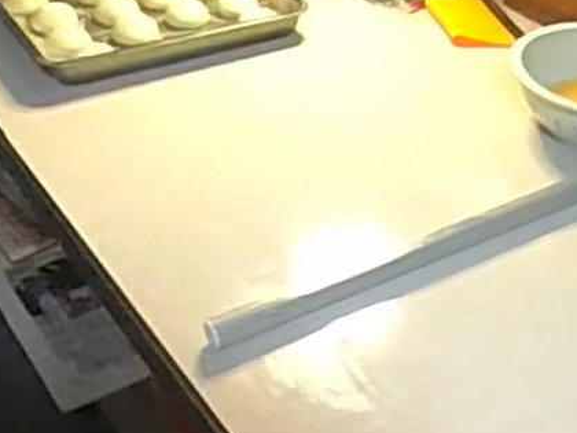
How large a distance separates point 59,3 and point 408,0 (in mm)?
579

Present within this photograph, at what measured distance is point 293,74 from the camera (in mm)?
1463

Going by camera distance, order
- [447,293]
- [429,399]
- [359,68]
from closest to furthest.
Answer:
[429,399], [447,293], [359,68]

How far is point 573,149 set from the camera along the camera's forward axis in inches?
44.43

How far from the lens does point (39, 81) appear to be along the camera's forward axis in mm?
1370

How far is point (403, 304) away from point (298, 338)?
0.362 feet

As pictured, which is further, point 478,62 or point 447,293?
point 478,62

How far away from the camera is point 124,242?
4.528 ft

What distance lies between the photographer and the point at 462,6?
160.1 cm

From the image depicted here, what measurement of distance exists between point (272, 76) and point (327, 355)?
0.680 meters

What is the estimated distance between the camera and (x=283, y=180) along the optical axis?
55.95 inches

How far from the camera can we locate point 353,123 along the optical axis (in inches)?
56.50

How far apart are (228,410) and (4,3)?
0.944 metres

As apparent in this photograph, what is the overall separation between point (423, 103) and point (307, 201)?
240mm

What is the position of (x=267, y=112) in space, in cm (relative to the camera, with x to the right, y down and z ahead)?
(-2.9, -16.1, 143.3)

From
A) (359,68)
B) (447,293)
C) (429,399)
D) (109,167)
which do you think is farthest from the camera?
(359,68)

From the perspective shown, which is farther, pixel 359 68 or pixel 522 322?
pixel 359 68

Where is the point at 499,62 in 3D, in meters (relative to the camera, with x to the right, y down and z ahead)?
(0.328, -0.240, 1.381)

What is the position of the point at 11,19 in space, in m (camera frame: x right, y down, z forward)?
(-0.416, -0.300, 1.489)

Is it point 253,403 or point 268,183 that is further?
point 268,183

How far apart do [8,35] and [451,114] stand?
686 millimetres

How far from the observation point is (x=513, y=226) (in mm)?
994

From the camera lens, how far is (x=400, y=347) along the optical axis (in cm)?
86.2
